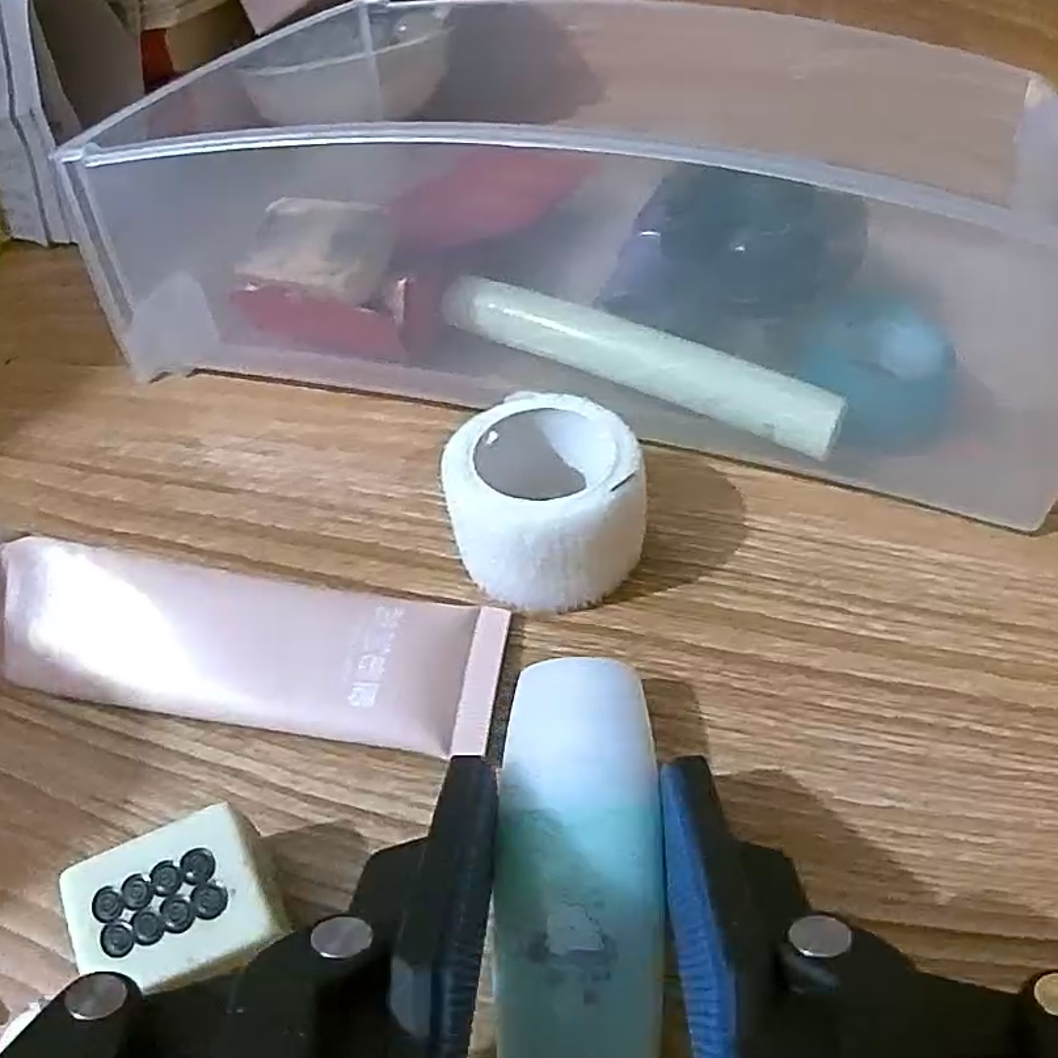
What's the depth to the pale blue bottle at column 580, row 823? 108 millimetres from the camera.
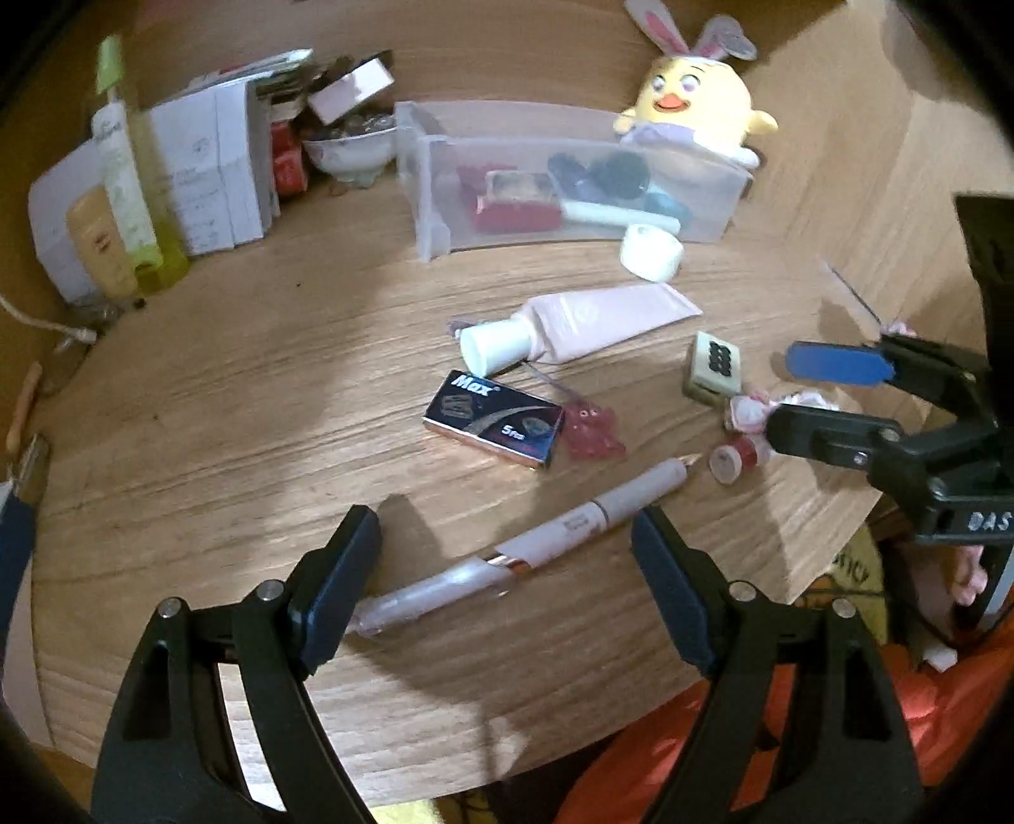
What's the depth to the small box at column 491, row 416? 144 millimetres from the camera.
